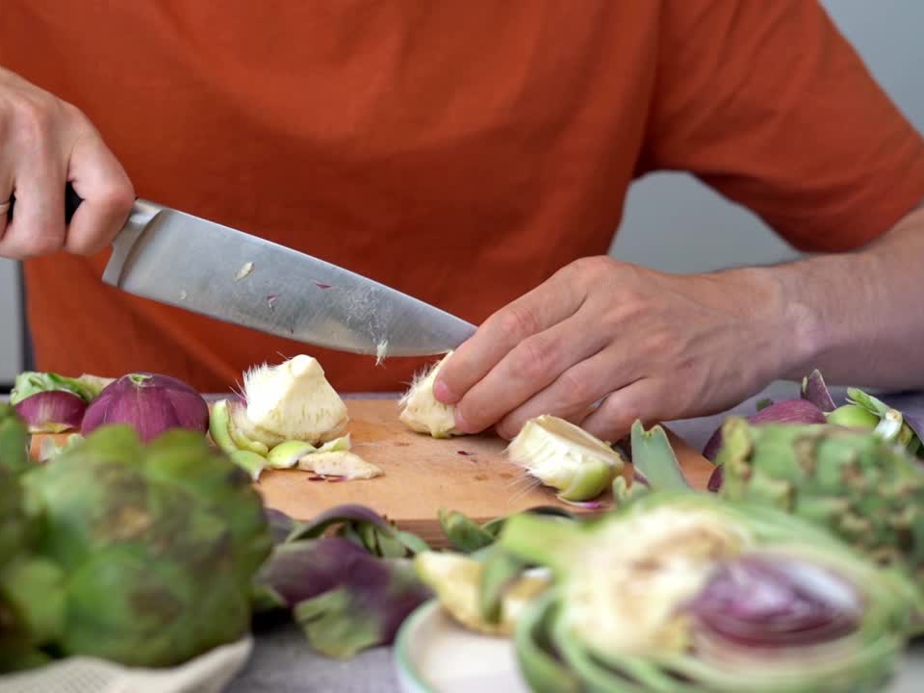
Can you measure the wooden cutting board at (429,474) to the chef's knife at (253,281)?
about 14.2 centimetres
